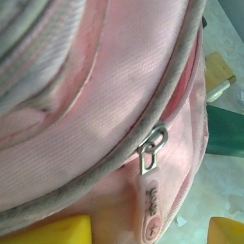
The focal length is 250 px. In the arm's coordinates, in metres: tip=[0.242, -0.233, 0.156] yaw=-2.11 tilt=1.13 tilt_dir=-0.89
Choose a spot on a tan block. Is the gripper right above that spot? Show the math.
Tan block: pixel (219, 70)
Going straight down, the gripper lands at: (150, 229)
Error right in the image ≈ 0.193 m
Error up in the image ≈ 0.275 m
Image right, in the arm's axes = (cos(yaw), sin(yaw)) = (cos(-2.11), sin(-2.11)) = (-0.513, -0.858)
Image up, in the arm's axes = (-sin(yaw), cos(yaw)) = (0.858, -0.513)
Move = error right * image right + error up * image up = 0.193 * (-0.513, -0.858) + 0.275 * (0.858, -0.513) = (0.137, -0.307) m
Goal = tip + move = (0.242, -0.233) + (0.137, -0.307) = (0.379, -0.540) m
Length of the move = sqrt(0.137^2 + (-0.307)^2) = 0.336 m
Lined up (within 0.02 m)? 0.336 >= 0.02, so no
